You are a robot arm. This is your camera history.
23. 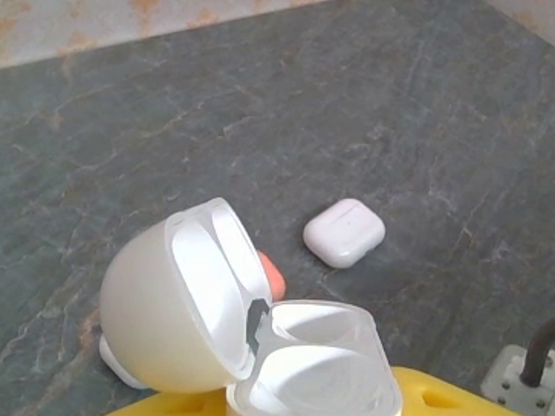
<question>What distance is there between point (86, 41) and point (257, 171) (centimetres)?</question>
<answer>23.8</answer>
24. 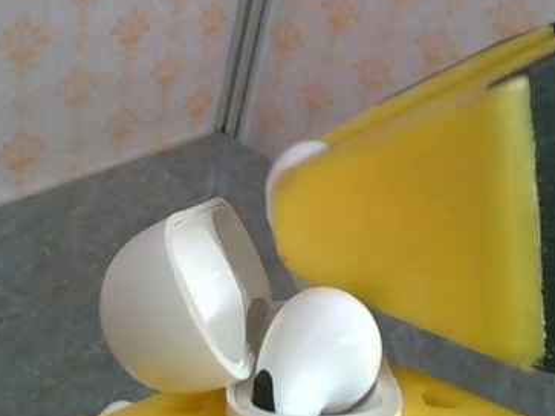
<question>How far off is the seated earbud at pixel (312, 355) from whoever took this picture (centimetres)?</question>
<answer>6.9</answer>
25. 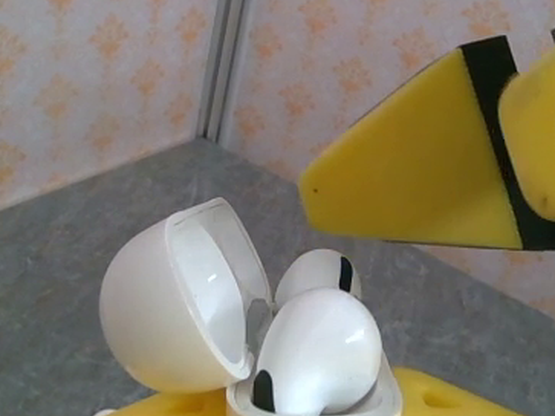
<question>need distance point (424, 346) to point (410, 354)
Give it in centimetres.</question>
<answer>2.1</answer>
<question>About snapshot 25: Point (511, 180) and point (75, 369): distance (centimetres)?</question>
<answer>42.4</answer>
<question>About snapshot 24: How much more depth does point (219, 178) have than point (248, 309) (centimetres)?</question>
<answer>69.9</answer>
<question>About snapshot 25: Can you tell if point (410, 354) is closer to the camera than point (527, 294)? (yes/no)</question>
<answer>Yes</answer>
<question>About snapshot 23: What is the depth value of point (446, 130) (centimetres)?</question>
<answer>57.2</answer>
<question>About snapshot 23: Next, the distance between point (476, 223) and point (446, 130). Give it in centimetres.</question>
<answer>12.0</answer>
